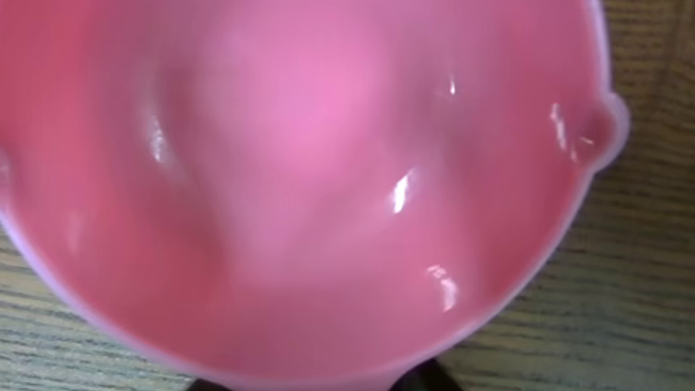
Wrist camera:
How far is the spot at <455, 37> from where the picture was taken? Answer in a sentence.
Answer:
The distance from the camera to the spot at <455, 37> is 3.2in.
How far is the spot at <506, 56> from where the picture was taken? Answer in a sentence.
Answer:
The distance from the camera to the spot at <506, 56> is 3.1in.
How far is the spot at <518, 112> from where the picture was taken? Answer in a sentence.
Answer:
The distance from the camera to the spot at <518, 112> is 3.1in.
